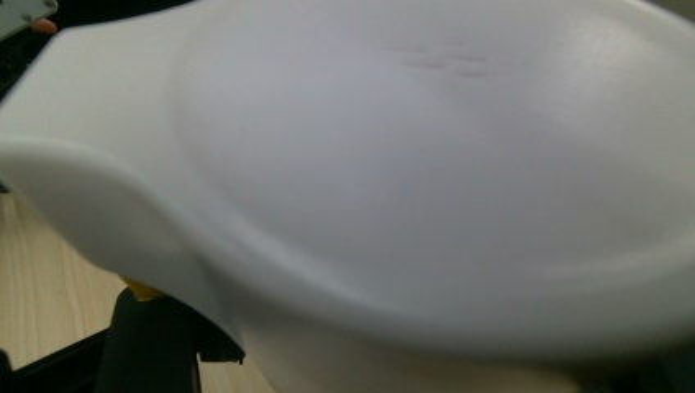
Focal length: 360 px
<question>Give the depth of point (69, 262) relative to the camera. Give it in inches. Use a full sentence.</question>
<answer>In this image, the depth of point (69, 262) is roughly 8.7 inches.</answer>
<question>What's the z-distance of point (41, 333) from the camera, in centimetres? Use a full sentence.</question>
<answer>The distance between the lens and point (41, 333) is 19.7 centimetres.</answer>
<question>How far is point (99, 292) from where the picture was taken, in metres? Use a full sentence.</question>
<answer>The camera is separated from point (99, 292) by 0.210 metres.</answer>
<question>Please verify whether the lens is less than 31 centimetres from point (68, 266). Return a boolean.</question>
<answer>true</answer>
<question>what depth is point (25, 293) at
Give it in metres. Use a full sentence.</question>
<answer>Point (25, 293) is at a depth of 0.211 metres.</answer>
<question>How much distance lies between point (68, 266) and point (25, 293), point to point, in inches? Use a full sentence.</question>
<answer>The Euclidean distance from point (68, 266) to point (25, 293) measures 1.0 inches.</answer>
